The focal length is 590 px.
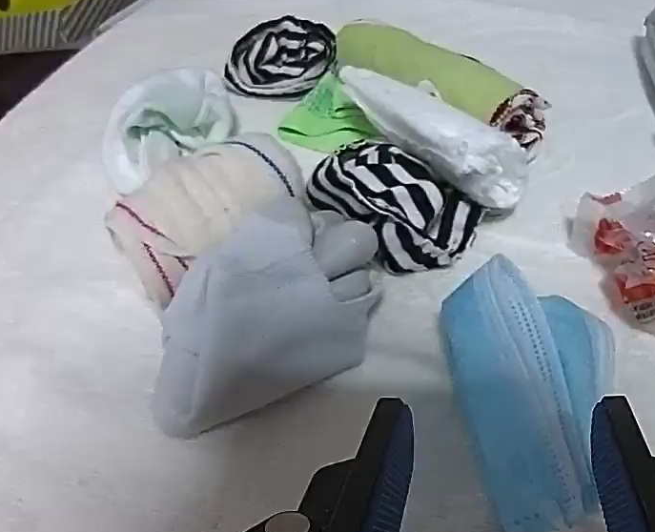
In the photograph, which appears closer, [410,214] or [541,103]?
[410,214]

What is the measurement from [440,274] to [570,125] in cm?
13.8

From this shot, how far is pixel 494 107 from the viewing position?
0.235m

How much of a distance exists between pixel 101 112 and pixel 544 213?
0.907 feet

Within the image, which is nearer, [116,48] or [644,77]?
[644,77]

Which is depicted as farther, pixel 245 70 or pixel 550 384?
pixel 245 70

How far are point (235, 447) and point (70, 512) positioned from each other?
64mm

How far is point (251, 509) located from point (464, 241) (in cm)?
13.3

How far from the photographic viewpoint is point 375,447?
0.099 m

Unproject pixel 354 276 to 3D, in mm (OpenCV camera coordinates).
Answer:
(9, 4, 198)

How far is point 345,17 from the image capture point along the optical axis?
0.420m

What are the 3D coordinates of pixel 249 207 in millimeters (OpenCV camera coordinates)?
(-30, -21, 218)

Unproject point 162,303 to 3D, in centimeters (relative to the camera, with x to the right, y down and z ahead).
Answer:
(-6.2, 1.4, 21.3)

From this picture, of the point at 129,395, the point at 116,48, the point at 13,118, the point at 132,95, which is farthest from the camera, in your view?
the point at 116,48

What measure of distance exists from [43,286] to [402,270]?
6.37 inches

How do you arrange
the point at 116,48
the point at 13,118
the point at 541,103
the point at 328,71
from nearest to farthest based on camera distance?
the point at 541,103, the point at 328,71, the point at 13,118, the point at 116,48

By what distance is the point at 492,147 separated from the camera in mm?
211

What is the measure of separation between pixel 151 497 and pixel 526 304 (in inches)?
5.24

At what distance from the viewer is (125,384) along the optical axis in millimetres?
205

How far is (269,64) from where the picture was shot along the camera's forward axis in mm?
341

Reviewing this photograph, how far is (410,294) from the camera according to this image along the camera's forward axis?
0.221m

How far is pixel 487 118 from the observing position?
235 millimetres

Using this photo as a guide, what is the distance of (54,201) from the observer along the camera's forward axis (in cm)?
28.9
